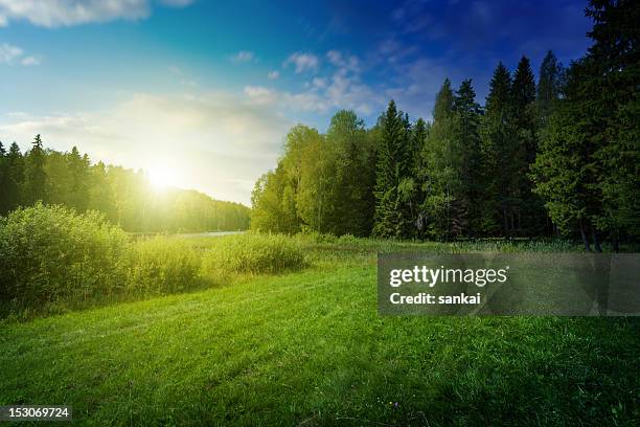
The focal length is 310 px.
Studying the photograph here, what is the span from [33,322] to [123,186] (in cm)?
6578

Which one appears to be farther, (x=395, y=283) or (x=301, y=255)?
(x=301, y=255)

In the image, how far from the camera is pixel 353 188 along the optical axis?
129ft

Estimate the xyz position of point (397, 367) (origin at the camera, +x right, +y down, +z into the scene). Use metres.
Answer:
(1.19, 2.36, 4.78)

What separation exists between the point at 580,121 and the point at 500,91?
22765 millimetres

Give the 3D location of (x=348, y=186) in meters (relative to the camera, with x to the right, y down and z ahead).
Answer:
(3.60, -3.34, 39.22)

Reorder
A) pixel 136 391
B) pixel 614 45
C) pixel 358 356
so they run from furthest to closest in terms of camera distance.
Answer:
pixel 614 45 → pixel 358 356 → pixel 136 391

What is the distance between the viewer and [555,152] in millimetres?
20984

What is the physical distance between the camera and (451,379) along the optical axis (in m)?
4.28

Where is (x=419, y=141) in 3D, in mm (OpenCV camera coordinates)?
(12239, -8779, 38375)

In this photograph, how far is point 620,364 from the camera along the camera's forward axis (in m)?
4.32

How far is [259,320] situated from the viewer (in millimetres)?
7500

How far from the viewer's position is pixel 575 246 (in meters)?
22.5

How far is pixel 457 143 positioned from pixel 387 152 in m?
7.70

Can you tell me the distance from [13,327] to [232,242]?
10.2 metres

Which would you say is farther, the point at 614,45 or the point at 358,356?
the point at 614,45

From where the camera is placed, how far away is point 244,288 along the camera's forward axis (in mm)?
11812

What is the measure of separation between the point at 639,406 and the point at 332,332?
4.52 m

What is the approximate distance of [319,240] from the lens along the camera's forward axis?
32.8 metres

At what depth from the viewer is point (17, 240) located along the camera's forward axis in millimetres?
9633

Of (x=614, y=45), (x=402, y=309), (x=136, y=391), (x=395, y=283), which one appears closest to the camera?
(x=136, y=391)

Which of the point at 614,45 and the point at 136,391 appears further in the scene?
the point at 614,45

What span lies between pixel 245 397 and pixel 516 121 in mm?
42111
